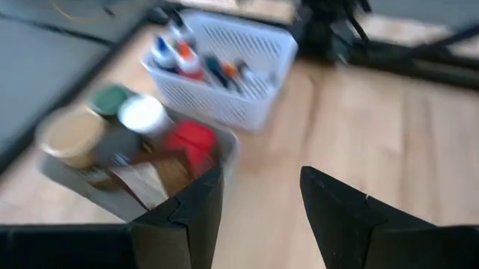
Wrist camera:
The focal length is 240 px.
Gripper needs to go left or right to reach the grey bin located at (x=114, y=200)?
Easy: left.

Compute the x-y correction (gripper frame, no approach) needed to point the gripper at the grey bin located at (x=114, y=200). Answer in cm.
The sideways and vertical offset from the gripper's axis to the grey bin located at (x=114, y=200) is 17.6 cm left and 12.9 cm down.

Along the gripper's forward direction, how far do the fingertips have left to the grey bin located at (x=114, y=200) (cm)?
Close to 16.8 cm.

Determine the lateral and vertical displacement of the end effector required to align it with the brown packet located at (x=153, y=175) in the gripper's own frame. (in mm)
It's 94 mm left and 58 mm down in the gripper's frame.

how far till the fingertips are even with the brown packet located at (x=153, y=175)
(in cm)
Approx. 10.8 cm.

